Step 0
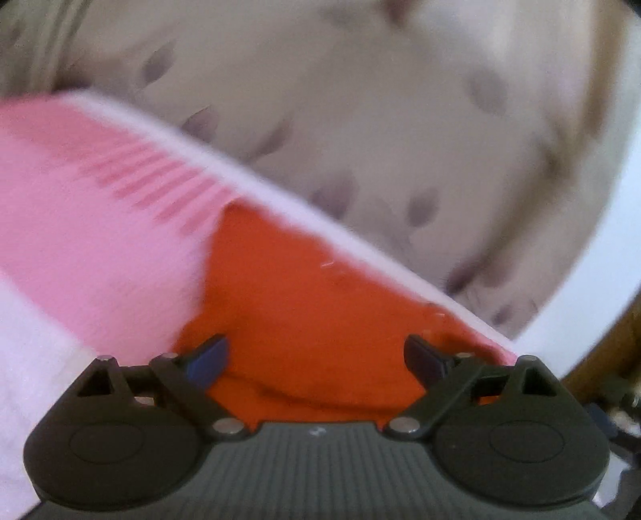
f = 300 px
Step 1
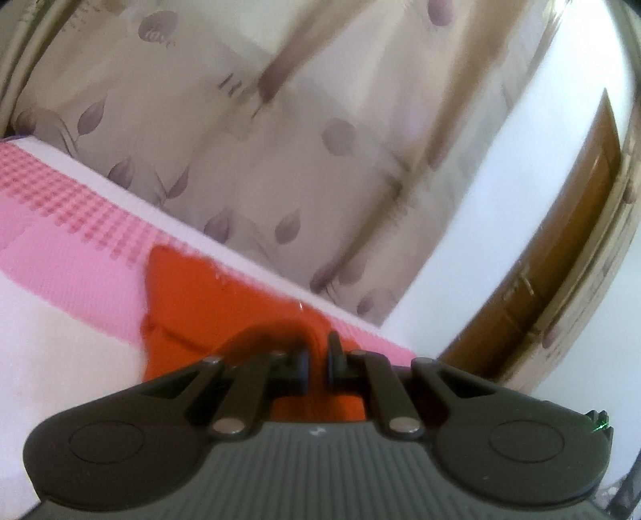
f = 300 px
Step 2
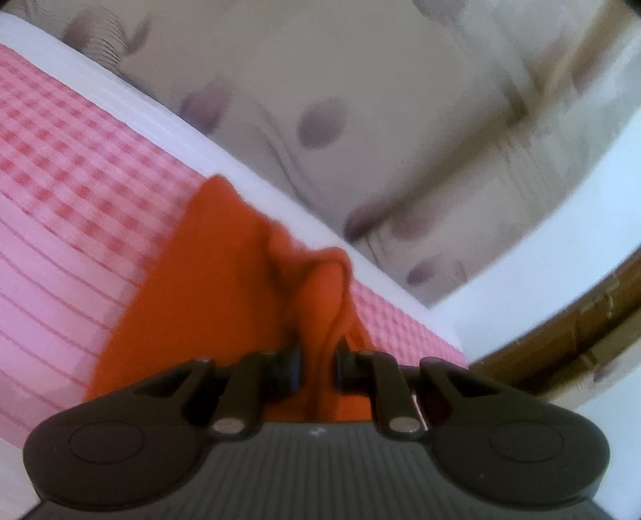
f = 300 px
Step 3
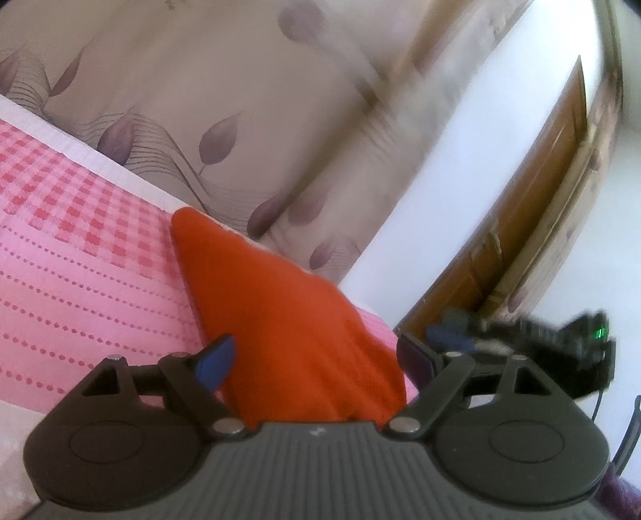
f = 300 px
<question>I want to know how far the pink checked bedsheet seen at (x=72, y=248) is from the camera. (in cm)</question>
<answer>Approx. 17.5 cm.</answer>
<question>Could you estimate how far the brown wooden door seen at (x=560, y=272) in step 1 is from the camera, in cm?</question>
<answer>Approx. 114.9 cm.</answer>
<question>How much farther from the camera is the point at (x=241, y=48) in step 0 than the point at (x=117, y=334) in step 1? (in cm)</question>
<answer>8.2 cm.</answer>
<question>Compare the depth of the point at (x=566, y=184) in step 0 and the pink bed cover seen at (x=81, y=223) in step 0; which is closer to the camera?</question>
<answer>The pink bed cover seen at (x=81, y=223) in step 0.</answer>
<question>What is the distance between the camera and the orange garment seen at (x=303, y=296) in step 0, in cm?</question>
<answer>Approx. 24.5 cm.</answer>
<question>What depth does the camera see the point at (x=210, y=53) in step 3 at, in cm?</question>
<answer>Approx. 31.2 cm.</answer>
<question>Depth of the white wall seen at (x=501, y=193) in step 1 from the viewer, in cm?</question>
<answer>Approx. 80.8 cm.</answer>
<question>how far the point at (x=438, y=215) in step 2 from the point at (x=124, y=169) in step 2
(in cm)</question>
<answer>Approx. 38.2 cm.</answer>
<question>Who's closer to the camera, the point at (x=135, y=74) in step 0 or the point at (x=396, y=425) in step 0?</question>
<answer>The point at (x=396, y=425) in step 0.</answer>
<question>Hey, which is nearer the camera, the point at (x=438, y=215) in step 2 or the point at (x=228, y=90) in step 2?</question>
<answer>The point at (x=228, y=90) in step 2.</answer>
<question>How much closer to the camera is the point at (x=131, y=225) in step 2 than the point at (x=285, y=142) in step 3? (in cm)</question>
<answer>23.9 cm.</answer>
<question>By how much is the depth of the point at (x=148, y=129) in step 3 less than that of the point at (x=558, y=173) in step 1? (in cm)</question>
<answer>54.6 cm.</answer>
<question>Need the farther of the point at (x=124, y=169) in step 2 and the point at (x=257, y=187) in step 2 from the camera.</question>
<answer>The point at (x=257, y=187) in step 2.</answer>
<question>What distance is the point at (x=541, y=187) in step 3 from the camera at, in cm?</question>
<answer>Approx. 105.6 cm.</answer>
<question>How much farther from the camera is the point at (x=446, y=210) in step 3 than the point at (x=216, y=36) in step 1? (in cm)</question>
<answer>36.1 cm.</answer>
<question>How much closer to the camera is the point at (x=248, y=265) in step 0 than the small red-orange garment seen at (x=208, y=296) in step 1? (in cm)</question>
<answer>19.0 cm.</answer>
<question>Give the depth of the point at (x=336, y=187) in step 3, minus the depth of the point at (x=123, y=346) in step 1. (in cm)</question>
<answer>23.7 cm.</answer>
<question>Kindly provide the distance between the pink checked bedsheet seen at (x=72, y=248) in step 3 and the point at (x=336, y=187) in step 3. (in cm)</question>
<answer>Approx. 40.6 cm.</answer>
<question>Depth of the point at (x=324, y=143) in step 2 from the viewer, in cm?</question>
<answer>Approx. 36.1 cm.</answer>
